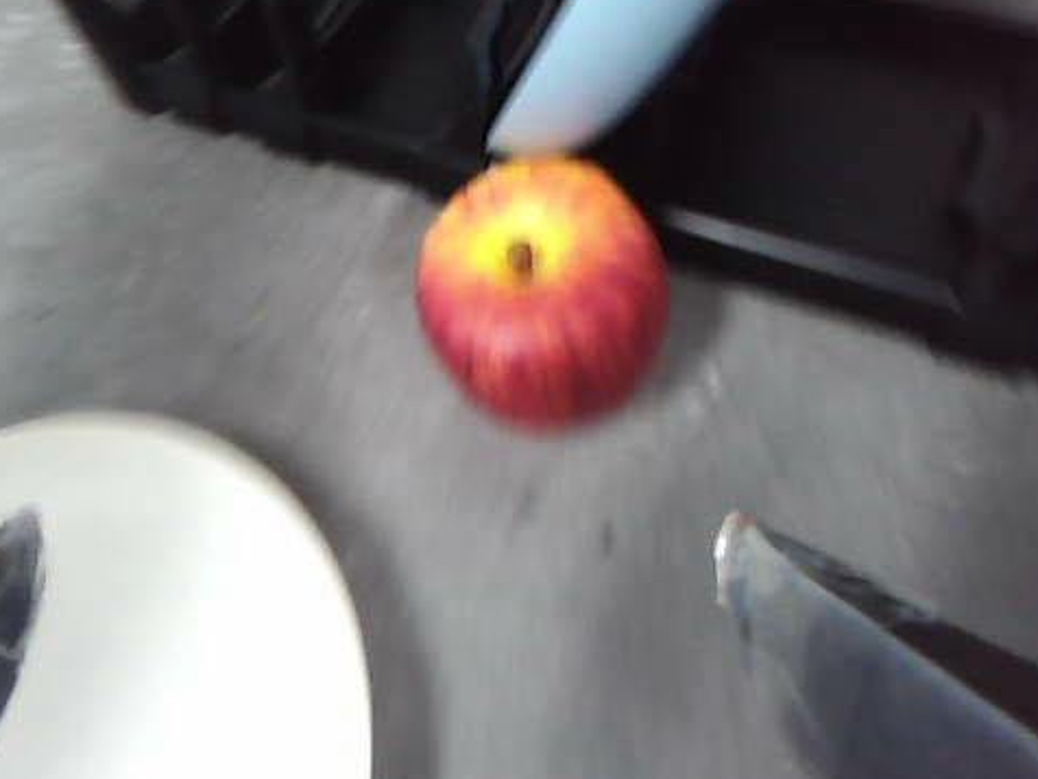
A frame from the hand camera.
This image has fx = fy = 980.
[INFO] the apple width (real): 64mm
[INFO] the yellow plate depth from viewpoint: 298mm
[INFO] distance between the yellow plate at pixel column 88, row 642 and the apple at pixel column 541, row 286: 173mm
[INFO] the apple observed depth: 249mm
